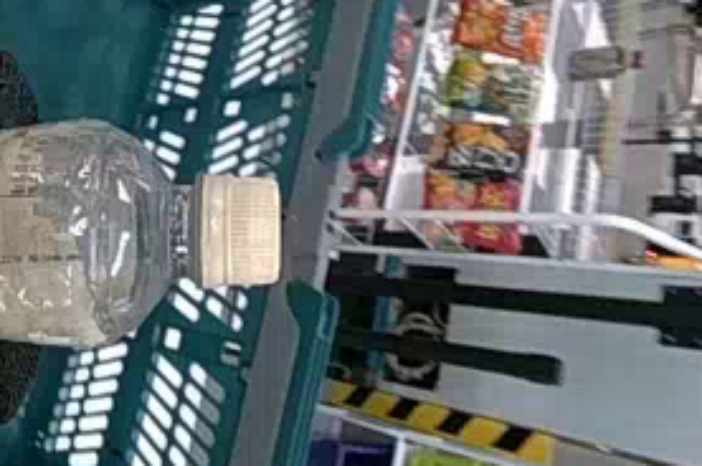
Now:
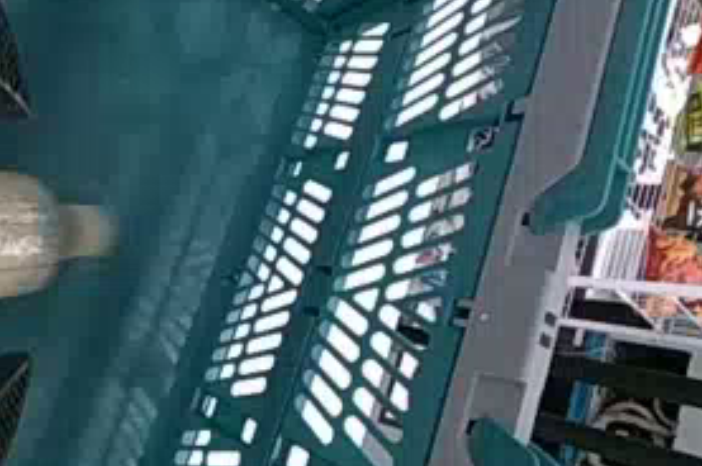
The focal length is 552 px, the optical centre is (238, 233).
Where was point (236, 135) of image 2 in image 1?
[99, 94]
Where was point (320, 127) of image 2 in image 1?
[170, 88]
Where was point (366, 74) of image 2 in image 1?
[206, 46]
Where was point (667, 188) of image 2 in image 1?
[437, 137]
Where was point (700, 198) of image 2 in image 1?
[457, 144]
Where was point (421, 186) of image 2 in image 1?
[251, 133]
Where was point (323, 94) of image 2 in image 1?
[170, 60]
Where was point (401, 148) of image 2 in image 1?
[235, 105]
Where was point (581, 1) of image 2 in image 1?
[349, 6]
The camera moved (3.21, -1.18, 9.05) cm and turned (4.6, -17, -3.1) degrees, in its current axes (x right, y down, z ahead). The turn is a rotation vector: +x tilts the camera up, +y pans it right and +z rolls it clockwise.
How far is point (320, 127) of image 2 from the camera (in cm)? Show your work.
Same point in image 1: (170, 88)
Lens distortion: small
With the camera's turn undone = (170, 88) rotated by (-4.6, 17, 3.1) degrees = (342, 135)
Shift in x = 342 - 320 = 22 px
Pixels from centre = 342 - 238 = 104 px
Depth = (focal length · move right - pixels from centre · move ahead) / shift = (552 · 3.21 - 104 · 9.05) / 22 = (1771.92 - 941.2) / 22 = 830.72 / 22 = 37.8 cm
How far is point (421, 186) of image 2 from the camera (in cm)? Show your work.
Same point in image 1: (251, 133)
Lens distortion: small
With the camera's turn undone = (251, 133) rotated by (-4.6, 17, 3.1) degrees = (424, 180)
Shift in y = 180 - 186 = -6 px, too small to triangulate
Estimated depth ≈ 27.3 cm
